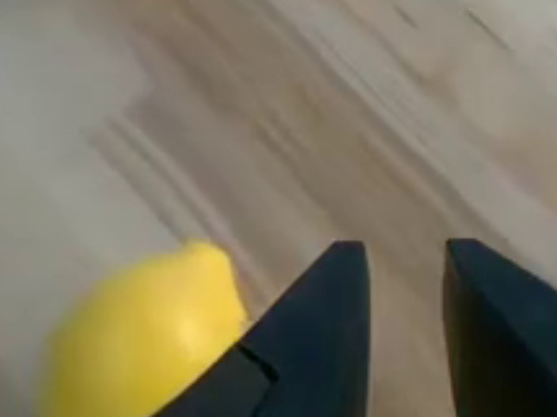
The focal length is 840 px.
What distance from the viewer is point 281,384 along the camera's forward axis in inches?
2.69

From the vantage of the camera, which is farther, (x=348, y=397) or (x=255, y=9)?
(x=255, y=9)

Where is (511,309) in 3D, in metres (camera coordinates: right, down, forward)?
(0.023, 0.010, 0.082)

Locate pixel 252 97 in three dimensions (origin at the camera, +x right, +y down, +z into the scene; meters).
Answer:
(-0.006, -0.030, 0.222)

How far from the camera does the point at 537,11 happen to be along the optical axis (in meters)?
0.22

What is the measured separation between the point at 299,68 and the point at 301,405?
0.17 meters

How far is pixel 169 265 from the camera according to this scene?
0.603 feet

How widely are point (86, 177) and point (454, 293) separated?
5.70 inches

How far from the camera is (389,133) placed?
21.6cm

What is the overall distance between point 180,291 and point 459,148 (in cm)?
8.2

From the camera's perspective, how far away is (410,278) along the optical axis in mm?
208

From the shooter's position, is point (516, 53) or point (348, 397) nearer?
point (348, 397)

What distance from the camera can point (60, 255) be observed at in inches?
8.56

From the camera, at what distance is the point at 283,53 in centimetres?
22.4

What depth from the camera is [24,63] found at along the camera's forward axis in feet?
0.76

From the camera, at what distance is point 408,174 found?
21.4cm

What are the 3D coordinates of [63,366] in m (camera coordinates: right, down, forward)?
(-0.044, 0.032, 0.182)

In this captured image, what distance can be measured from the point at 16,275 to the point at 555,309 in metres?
0.16

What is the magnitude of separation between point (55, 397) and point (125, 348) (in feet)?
0.07

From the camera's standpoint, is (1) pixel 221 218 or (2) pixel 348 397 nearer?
(2) pixel 348 397
